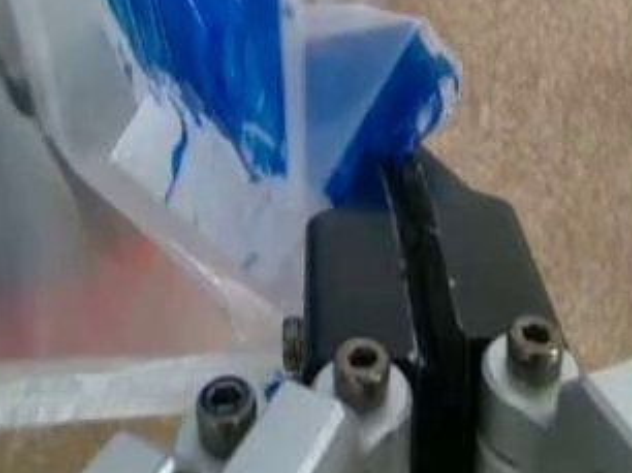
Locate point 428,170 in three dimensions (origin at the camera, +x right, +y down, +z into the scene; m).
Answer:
(0.022, -0.010, 0.131)

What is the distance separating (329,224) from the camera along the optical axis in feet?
0.389

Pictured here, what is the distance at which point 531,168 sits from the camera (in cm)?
44.8

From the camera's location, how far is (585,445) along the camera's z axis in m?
0.080

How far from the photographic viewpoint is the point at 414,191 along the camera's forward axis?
127 millimetres

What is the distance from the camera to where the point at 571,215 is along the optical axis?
440mm

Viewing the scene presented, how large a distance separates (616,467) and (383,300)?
0.039 m

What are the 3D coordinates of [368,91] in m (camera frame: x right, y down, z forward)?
(0.010, -0.022, 0.133)

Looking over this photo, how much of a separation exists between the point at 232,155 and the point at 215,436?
60 mm

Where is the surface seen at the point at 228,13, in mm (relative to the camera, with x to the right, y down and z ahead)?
(-17, -31, 124)

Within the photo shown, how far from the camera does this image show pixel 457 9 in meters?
0.478

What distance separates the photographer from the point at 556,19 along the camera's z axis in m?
0.483

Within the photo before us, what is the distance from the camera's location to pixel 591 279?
429 mm

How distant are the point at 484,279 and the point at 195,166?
2.53 inches

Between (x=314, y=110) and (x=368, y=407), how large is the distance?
0.058 m

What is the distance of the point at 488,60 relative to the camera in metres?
0.468

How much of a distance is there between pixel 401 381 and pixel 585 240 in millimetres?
383

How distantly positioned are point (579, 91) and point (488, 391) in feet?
1.379
